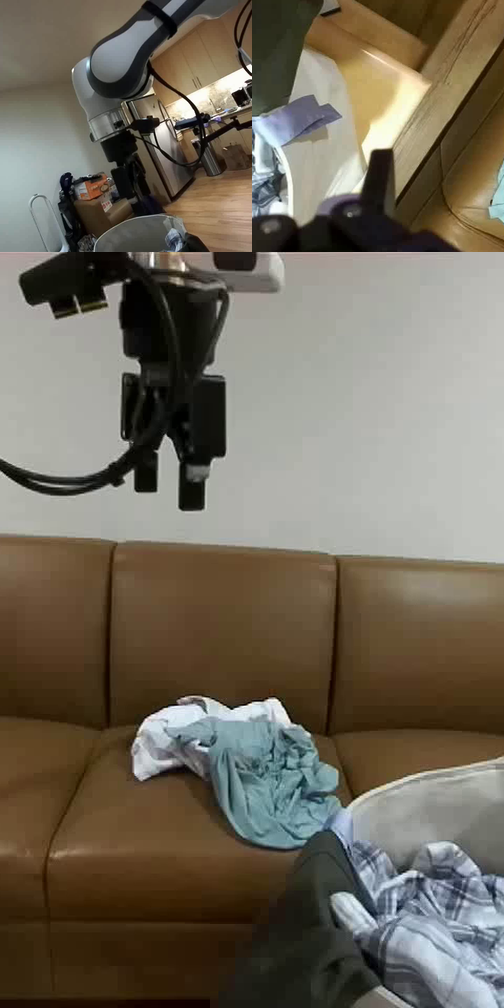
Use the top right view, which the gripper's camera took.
quick q: point 263,224 farther from cam than the lavender strip at 296,120? (yes/no)
no

does the camera sit more than 270 cm from point 406,0
(yes/no)
no

In terms of depth, which comes first from the camera: point 265,156 or point 500,127?
Looking at point 265,156 and point 500,127, what sits nearer the lens is point 265,156.

Could you check if point 325,10 is closer to the camera than 50 cm? (yes/no)
no

distance camera point 308,188
The z-distance from the camera to point 308,188 is 53.9 cm.

